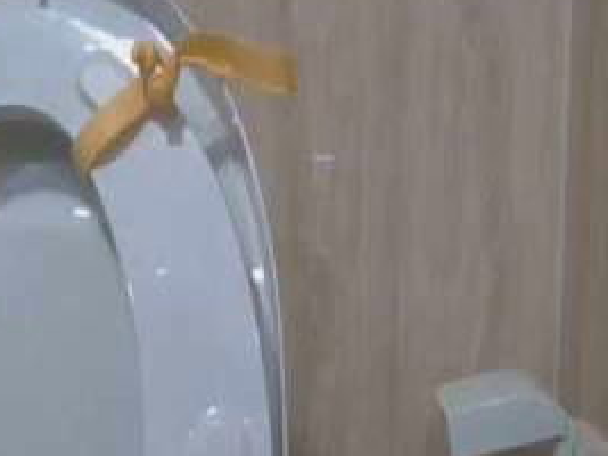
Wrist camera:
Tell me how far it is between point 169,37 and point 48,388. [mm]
202
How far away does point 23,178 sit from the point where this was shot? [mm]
544
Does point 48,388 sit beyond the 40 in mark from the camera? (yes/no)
No
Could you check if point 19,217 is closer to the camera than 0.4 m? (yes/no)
No
